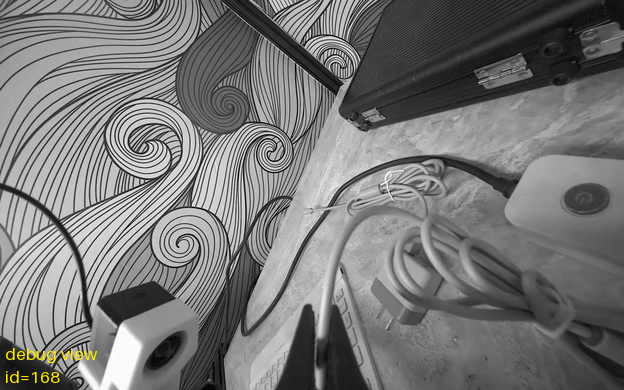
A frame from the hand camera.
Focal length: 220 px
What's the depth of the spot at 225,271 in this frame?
It's roughly 21.6 in from the lens.
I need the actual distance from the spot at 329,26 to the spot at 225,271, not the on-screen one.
Somewhere around 23.9 in.
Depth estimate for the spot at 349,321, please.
Somewhere near 9.4 in.
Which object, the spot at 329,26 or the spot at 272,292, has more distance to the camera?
The spot at 329,26 is further.
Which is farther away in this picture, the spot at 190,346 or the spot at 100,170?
The spot at 100,170 sits farther back.
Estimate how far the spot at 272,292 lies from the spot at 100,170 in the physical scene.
roughly 16.2 in
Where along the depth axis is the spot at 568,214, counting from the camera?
Maybe 4.6 in.
